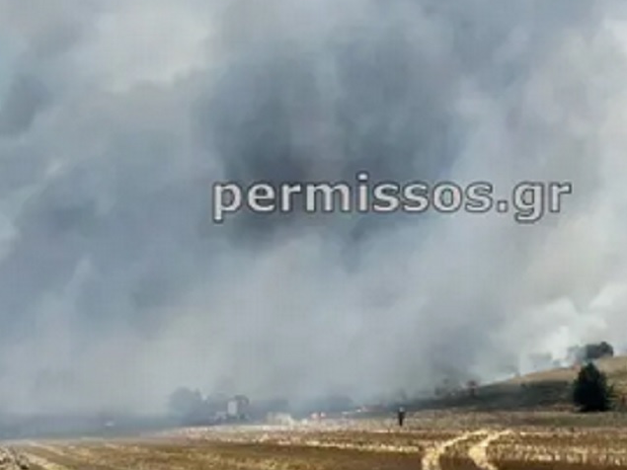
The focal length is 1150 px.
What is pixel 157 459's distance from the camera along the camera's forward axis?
78.5m

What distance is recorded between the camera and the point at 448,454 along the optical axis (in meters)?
67.5

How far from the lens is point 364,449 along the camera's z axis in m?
78.9

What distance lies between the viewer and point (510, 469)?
5140 centimetres

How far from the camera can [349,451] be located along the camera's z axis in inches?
3040
